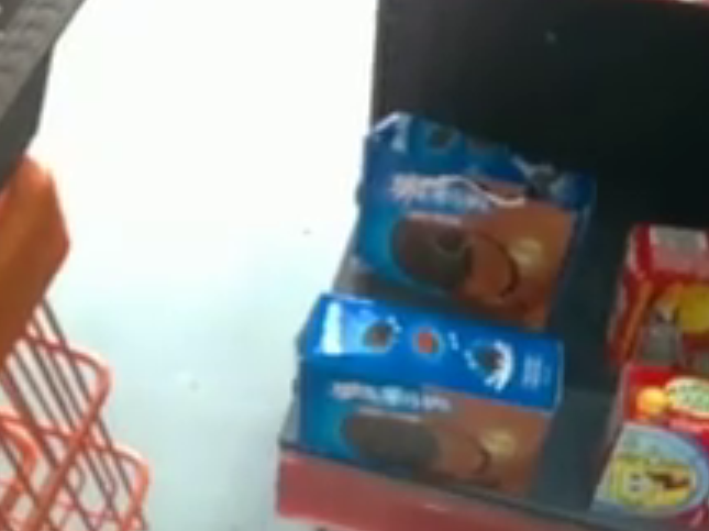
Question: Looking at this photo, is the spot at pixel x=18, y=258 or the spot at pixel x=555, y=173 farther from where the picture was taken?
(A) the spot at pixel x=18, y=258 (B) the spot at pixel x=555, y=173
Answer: B

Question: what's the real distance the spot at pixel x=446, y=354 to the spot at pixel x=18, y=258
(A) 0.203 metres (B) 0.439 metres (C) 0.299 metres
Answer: C

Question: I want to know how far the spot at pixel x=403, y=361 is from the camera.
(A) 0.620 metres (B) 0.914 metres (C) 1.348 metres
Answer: A

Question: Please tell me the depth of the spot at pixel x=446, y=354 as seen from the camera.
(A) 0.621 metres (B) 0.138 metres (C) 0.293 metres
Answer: A

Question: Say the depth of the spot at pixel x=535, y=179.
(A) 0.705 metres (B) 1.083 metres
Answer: A

